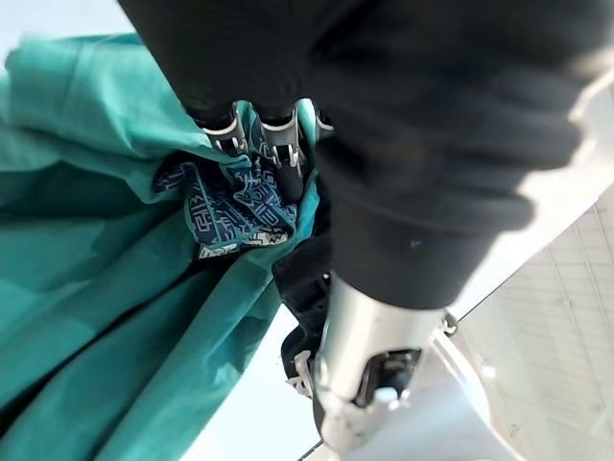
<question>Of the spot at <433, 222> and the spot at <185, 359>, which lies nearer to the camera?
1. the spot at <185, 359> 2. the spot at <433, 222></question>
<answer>2</answer>
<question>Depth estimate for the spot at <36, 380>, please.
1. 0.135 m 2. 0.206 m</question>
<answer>1</answer>
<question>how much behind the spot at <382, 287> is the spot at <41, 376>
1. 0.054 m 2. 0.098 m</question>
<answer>1</answer>
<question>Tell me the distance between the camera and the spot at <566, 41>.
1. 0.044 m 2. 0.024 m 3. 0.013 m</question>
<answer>1</answer>
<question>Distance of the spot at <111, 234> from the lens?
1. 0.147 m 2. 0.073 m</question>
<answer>1</answer>
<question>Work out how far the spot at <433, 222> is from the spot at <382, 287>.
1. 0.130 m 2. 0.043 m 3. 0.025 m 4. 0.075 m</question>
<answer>3</answer>
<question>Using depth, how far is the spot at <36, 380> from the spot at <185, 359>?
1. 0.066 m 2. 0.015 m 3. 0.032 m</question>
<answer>1</answer>
